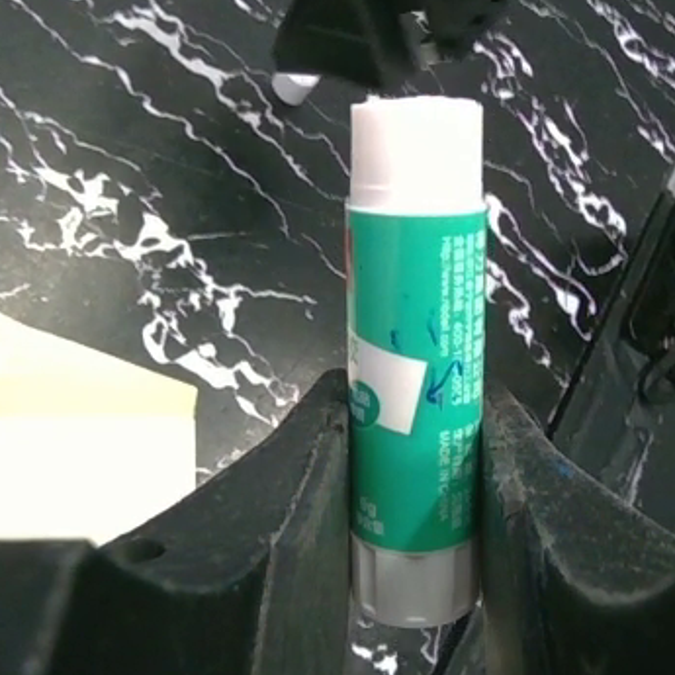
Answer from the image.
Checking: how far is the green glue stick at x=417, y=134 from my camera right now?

104 millimeters.

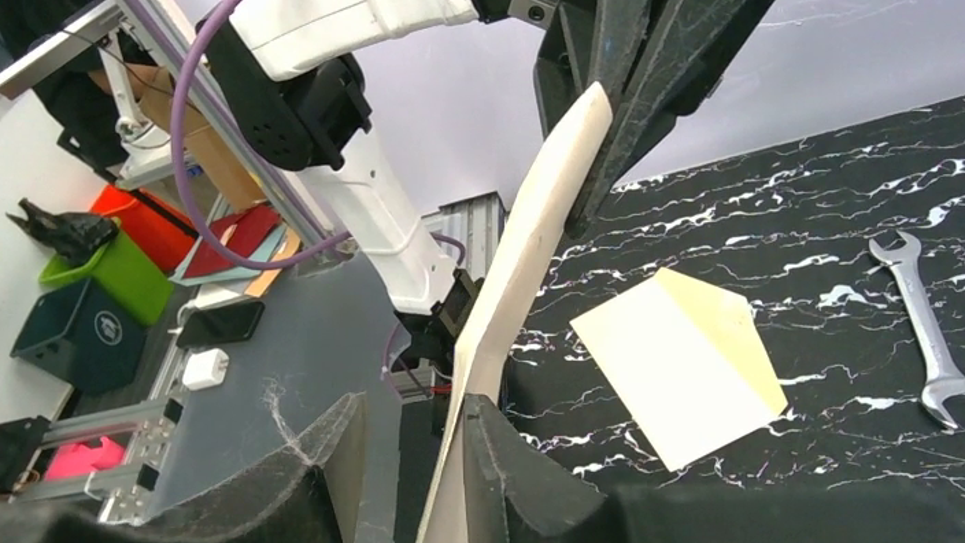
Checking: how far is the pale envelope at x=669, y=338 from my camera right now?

646 millimeters.

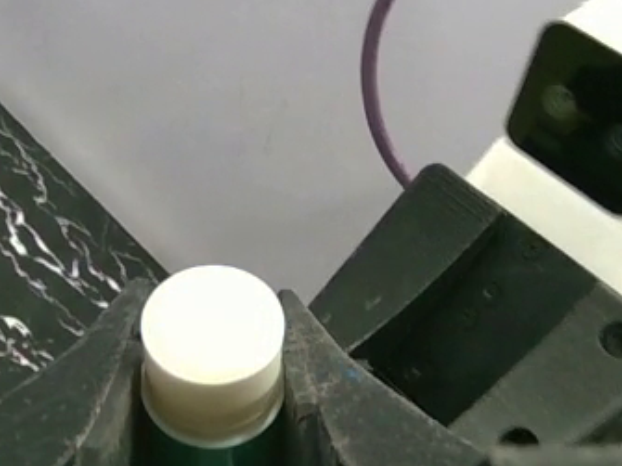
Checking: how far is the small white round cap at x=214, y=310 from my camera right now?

97 millimeters.

